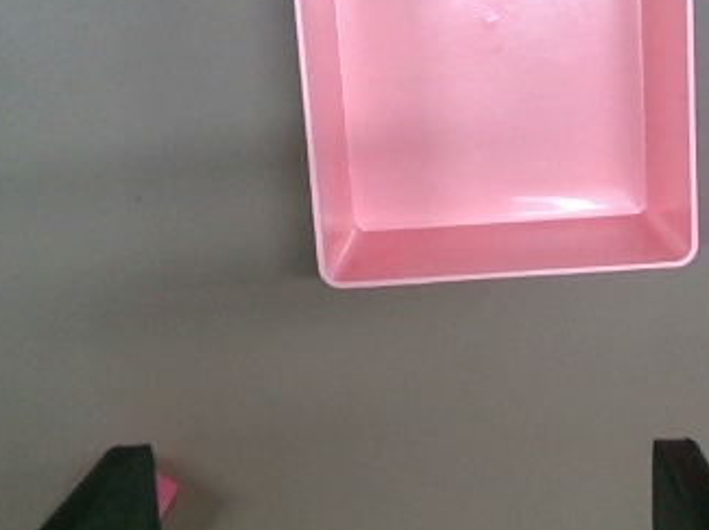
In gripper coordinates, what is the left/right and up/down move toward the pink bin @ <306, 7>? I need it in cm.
8.2 centimetres left, then 10.4 centimetres up.
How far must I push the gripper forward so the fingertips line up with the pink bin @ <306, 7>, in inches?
14.8 inches.
